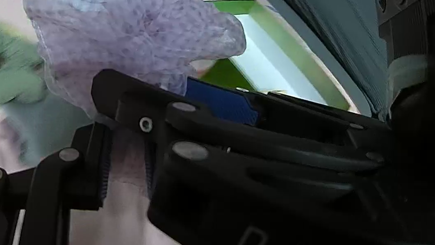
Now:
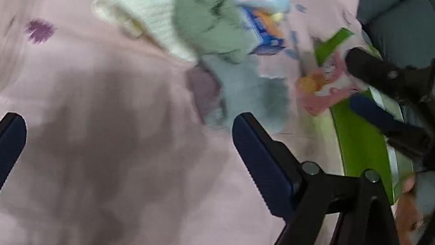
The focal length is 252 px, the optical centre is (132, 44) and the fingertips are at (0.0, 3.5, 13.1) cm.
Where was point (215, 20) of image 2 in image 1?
out of view
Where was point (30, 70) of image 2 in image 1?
out of view
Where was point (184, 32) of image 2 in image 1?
out of view
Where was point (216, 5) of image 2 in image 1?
out of view
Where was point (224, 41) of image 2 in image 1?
[4, 90]
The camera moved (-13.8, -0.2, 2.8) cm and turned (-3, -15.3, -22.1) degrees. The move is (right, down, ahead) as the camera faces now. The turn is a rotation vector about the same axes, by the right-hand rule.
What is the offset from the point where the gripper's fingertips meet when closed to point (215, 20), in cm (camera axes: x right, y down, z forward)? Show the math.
Match in image 1: out of view, so can't triangulate
Estimated depth ≈ 20.4 cm
Right of the camera ≈ 7.0 cm
Down from the camera ≈ -2.0 cm
From the fingertips = (right, down, depth) − fingertips = (7.0, -2.0, 20.4) − (0.0, 3.5, 13.1) = (7.0, -5.5, 7.3) cm
Between the fingers? no
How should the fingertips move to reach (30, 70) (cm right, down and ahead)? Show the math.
Match in image 1: out of view, so can't triangulate
Estimated depth ≈ 18.0 cm
Right of the camera ≈ -7.8 cm
Down from the camera ≈ 2.0 cm
From the fingertips = (right, down, depth) − fingertips = (-7.8, 2.0, 18.0) − (0.0, 3.5, 13.1) = (-7.8, -1.5, 4.9) cm
Between the fingers? no
